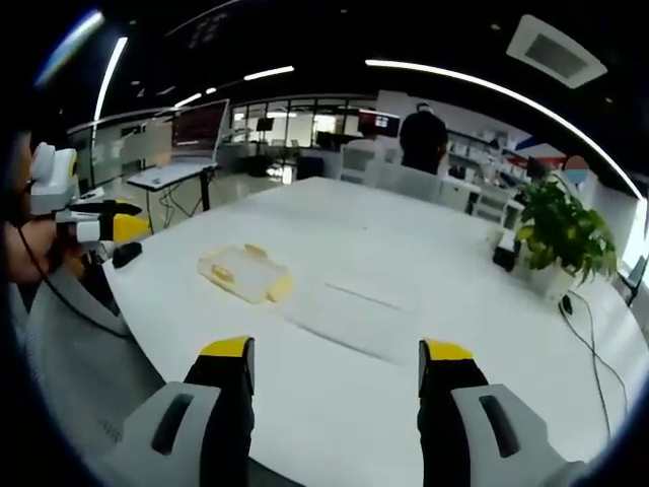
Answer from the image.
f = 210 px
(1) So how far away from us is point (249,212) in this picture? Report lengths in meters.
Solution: 0.653 m
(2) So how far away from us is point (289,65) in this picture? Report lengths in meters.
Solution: 3.522 m
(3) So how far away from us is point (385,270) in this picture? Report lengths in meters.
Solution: 0.443 m
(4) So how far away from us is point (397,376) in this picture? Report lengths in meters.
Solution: 0.228 m
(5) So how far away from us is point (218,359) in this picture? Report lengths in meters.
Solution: 0.075 m
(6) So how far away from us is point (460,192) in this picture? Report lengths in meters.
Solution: 2.544 m
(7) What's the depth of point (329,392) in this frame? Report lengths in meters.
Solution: 0.206 m
